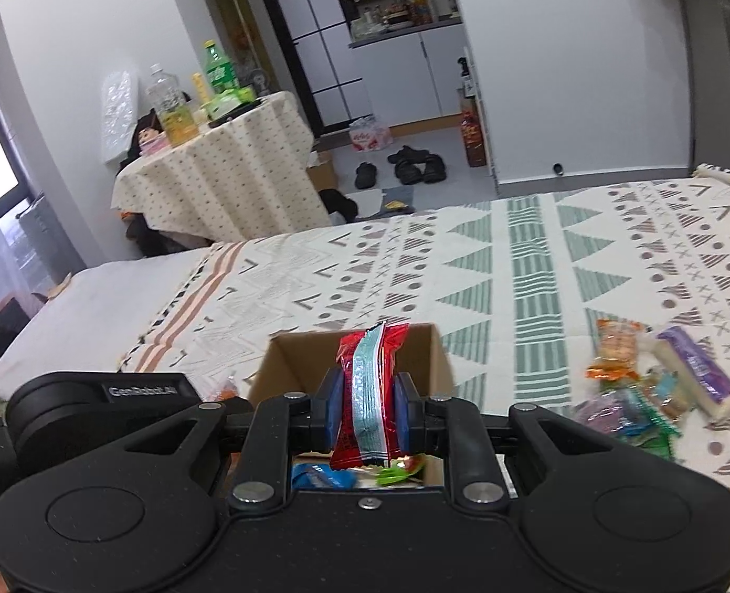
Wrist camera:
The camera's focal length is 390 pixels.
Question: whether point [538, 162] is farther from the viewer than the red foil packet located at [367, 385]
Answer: Yes

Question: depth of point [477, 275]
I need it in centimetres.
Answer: 51.4 centimetres

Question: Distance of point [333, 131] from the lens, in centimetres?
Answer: 330.9 centimetres

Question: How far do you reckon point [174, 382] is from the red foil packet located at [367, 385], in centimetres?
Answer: 7.9 centimetres

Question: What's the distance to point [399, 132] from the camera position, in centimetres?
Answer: 266.9 centimetres

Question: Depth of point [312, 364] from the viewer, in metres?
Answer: 0.369 metres

